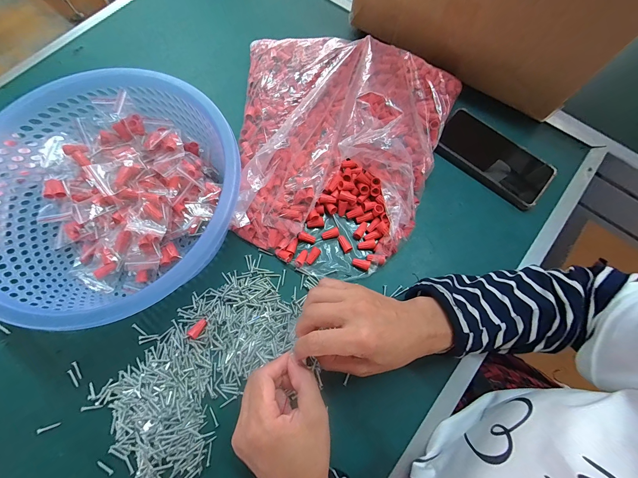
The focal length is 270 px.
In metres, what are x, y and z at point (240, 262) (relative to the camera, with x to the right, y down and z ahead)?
(-0.100, 0.030, 0.343)

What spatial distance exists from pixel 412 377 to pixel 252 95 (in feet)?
1.373

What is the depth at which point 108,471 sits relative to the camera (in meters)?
0.278

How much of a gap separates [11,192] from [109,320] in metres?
0.212

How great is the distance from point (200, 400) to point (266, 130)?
33.5cm

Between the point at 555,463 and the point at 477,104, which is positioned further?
the point at 477,104

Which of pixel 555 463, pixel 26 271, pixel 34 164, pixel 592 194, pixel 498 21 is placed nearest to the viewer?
pixel 555 463

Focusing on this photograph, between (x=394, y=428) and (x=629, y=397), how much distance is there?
196 mm

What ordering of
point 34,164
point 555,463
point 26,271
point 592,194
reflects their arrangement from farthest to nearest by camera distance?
point 592,194 → point 34,164 → point 26,271 → point 555,463

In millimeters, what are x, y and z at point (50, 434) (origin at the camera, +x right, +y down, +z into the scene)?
(-287, 209, 290)

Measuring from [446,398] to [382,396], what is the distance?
77 millimetres

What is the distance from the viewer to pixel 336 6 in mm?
473

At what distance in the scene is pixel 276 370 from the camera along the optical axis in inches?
9.69

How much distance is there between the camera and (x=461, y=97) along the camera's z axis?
1.366 feet

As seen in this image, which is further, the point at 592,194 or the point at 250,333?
the point at 592,194

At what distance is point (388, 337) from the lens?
0.226m

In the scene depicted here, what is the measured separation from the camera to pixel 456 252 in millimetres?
352

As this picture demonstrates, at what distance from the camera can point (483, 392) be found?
0.319 meters

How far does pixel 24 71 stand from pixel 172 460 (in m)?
0.616

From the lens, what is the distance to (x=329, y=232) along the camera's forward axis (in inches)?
13.83

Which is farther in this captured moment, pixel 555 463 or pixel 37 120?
pixel 37 120

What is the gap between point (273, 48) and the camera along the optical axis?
1.298ft

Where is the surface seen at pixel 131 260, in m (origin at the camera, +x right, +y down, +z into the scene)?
(-0.218, 0.025, 0.314)
